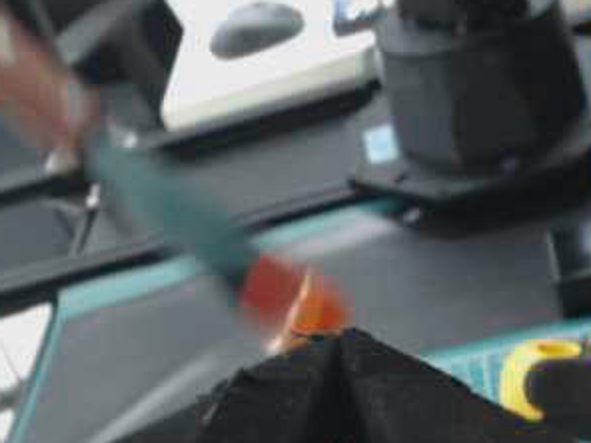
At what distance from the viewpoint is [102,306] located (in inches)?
31.32

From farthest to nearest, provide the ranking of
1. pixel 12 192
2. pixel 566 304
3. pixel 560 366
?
pixel 12 192
pixel 566 304
pixel 560 366

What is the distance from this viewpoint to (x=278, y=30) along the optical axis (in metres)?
1.18

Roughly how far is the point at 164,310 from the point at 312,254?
0.09 m

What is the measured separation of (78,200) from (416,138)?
29.4cm

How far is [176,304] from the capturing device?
0.77 meters

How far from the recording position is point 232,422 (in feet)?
0.36

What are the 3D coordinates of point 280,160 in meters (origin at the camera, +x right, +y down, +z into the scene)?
(-0.010, -0.041, 0.891)

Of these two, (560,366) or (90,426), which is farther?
(90,426)

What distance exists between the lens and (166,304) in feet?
2.54

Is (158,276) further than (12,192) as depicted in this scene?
No

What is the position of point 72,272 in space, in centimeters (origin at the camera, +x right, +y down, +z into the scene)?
(-14.3, 3.3, 83.5)

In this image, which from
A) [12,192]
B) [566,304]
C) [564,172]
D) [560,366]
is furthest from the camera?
[12,192]

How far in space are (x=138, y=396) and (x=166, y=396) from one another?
0.70 inches

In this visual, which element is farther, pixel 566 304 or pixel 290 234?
pixel 290 234

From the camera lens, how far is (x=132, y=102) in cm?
155.0

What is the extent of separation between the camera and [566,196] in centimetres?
73.8

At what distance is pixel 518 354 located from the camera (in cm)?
33.3

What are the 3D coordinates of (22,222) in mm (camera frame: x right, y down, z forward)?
(-198, 1, 951)

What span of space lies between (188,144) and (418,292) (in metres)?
0.29

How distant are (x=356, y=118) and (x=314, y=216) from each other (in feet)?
0.34

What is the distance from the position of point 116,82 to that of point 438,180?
0.88 meters

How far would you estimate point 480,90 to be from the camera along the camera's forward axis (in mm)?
734
